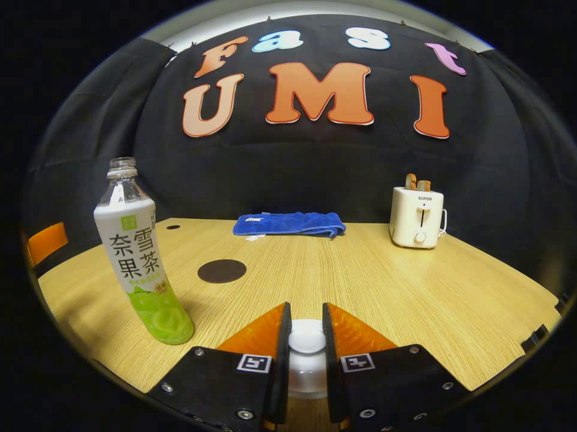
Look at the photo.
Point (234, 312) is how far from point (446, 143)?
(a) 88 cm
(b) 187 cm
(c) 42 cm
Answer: (a)
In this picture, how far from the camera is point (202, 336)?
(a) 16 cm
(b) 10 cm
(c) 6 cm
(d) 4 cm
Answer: (a)
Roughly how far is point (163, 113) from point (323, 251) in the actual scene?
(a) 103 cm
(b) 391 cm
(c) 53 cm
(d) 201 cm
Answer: (a)
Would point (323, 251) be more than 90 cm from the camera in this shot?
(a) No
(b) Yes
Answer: (a)
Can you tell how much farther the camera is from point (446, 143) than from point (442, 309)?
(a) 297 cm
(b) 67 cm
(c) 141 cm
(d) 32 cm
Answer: (d)
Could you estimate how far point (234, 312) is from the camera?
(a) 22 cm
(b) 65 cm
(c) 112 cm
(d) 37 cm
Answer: (a)
